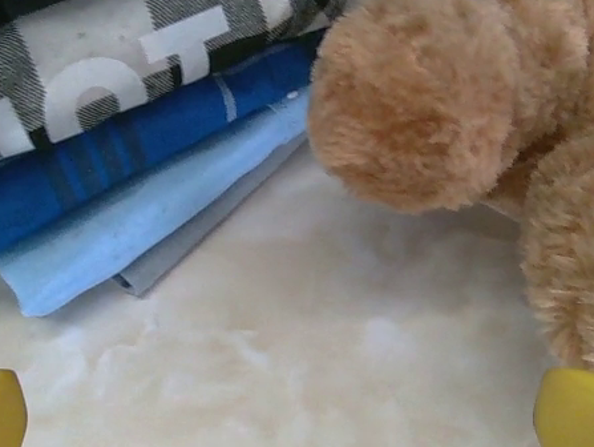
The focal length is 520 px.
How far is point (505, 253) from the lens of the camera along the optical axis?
0.226 m

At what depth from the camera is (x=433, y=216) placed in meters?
0.237

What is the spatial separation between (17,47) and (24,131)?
2.4 centimetres

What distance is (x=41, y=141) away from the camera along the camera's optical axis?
157mm

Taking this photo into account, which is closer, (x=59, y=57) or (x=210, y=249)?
(x=59, y=57)

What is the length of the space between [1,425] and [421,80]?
0.370 ft

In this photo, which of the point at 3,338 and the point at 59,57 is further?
the point at 3,338

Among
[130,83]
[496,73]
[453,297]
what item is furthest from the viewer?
[453,297]

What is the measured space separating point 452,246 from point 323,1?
0.114 meters

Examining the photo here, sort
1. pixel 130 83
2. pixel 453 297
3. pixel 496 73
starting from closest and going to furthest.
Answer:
pixel 496 73, pixel 130 83, pixel 453 297

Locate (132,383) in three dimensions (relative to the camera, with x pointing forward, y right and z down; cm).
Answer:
(17.9, -5.6, 5.5)

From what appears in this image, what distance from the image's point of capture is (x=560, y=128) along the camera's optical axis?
0.596 feet

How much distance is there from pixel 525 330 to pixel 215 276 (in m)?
0.121

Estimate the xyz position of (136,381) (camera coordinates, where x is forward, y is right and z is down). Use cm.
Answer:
(17.9, -5.5, 5.4)

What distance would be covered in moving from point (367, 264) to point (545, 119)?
0.282 ft

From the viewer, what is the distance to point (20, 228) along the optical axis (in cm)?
17.0

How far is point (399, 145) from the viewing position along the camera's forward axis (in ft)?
0.434

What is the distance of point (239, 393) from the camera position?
0.179 meters

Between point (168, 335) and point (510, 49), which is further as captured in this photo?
point (168, 335)

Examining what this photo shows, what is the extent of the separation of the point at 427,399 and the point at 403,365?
0.55 inches

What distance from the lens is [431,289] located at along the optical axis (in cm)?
21.1

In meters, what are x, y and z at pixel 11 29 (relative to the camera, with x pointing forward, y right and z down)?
(0.144, -0.082, -0.056)

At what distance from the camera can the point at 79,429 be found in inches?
6.59
